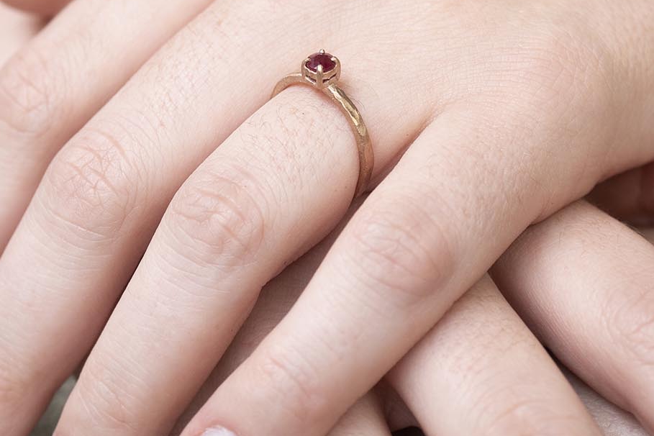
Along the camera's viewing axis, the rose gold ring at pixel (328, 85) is 195 millimetres out.
